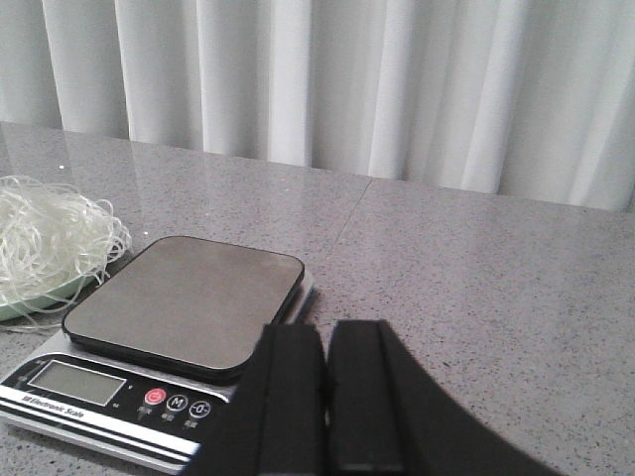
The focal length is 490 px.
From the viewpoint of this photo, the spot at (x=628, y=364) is 369 mm away.
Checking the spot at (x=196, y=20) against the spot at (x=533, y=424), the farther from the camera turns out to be the spot at (x=196, y=20).
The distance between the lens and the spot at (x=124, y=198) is 591 mm.
